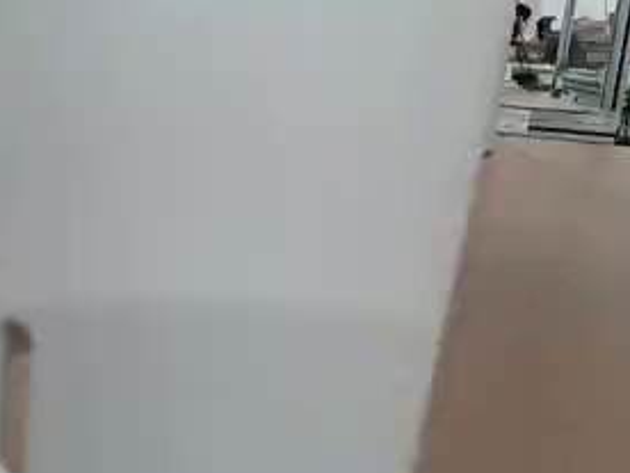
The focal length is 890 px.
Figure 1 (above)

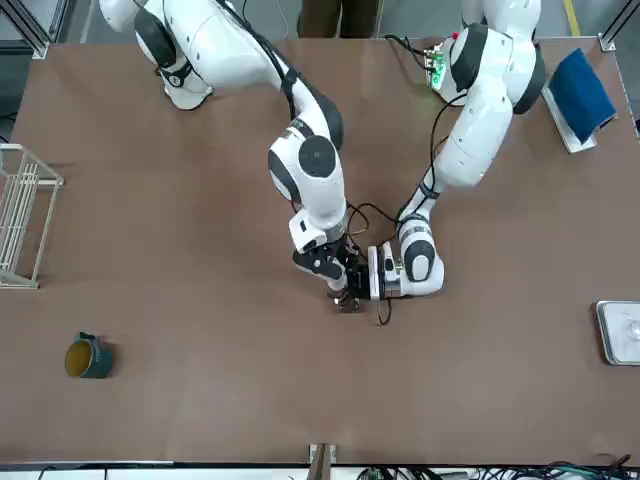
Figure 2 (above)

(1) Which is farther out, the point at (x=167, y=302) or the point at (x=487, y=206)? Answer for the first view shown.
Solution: The point at (x=487, y=206).
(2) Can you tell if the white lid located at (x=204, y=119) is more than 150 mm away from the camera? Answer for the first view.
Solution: No.
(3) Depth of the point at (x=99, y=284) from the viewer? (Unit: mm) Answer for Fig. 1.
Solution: Around 84 mm.
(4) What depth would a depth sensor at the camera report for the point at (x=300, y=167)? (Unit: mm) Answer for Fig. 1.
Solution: Around 85 mm.
